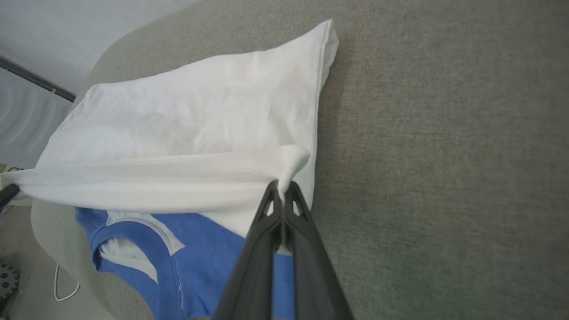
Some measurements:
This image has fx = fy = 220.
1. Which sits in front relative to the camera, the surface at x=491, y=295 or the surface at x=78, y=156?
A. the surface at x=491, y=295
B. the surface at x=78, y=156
A.
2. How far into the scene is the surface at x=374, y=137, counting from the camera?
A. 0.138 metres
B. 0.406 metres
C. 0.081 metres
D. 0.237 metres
A.
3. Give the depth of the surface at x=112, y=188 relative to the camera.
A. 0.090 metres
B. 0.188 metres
B.
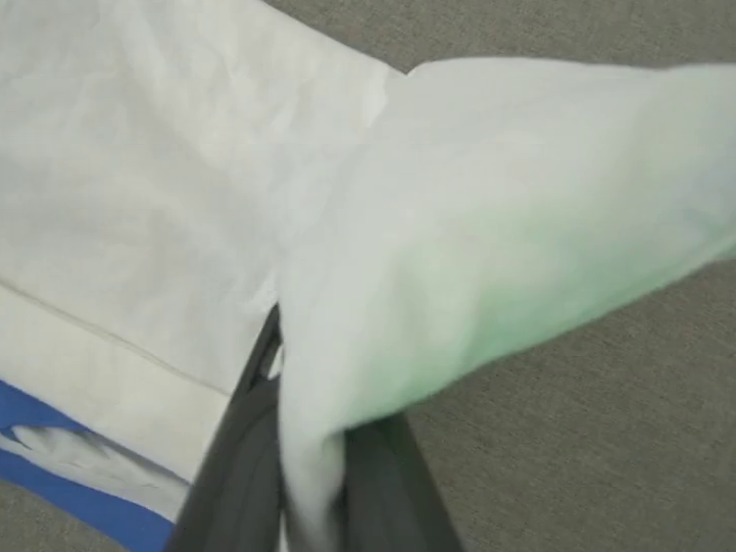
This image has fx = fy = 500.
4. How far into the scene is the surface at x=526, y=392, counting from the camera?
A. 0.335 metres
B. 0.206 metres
B.
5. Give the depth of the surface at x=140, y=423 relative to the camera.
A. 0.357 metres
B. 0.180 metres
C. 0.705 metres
B.
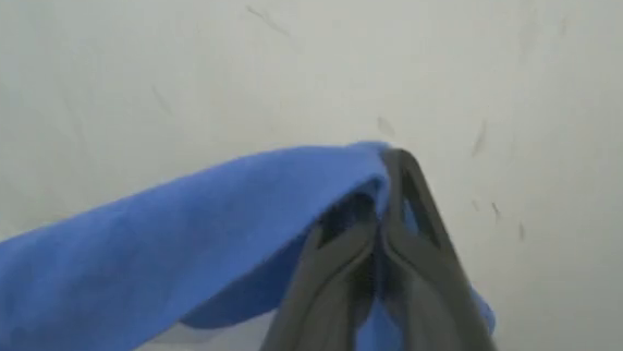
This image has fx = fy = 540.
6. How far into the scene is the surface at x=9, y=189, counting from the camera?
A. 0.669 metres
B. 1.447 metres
A.
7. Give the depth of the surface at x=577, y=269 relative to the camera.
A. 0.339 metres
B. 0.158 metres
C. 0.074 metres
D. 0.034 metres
A.
